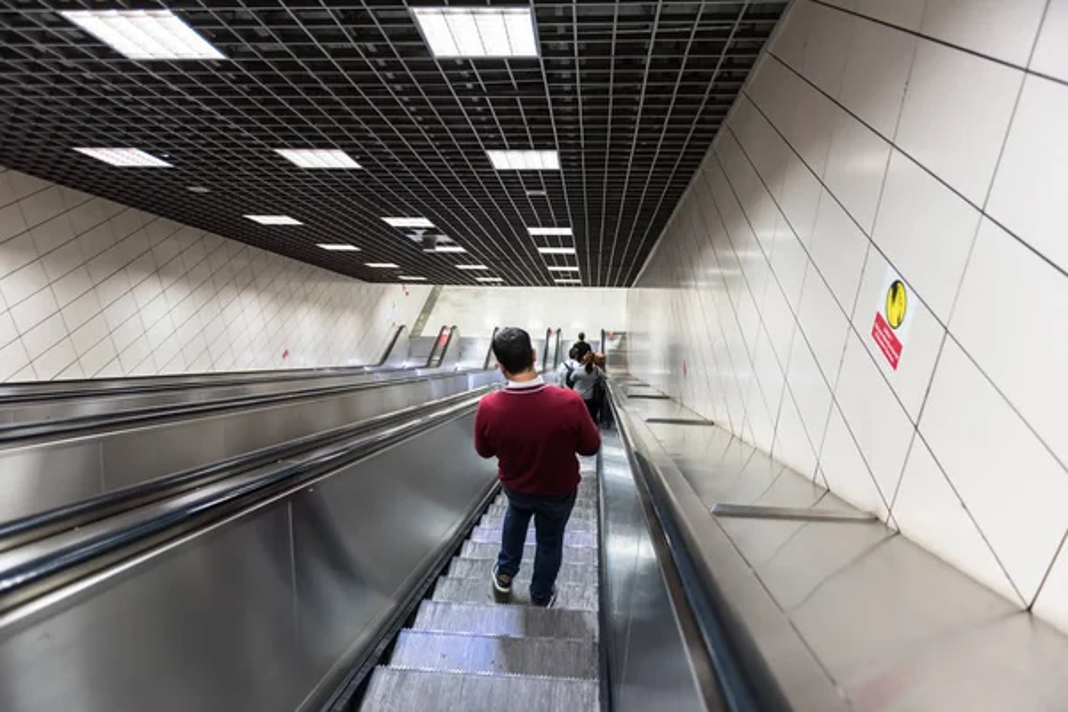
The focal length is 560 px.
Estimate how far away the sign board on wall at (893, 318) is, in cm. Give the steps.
Endpoints: (899, 276), (886, 362)
Real span ≈ 29.4 cm
Span in the image = √((899 − 886)² + (362 − 276)²) = 87 px
Depth = focal length × real span / span in the image = 560 × 29.4 / 87 = 189.2 cm
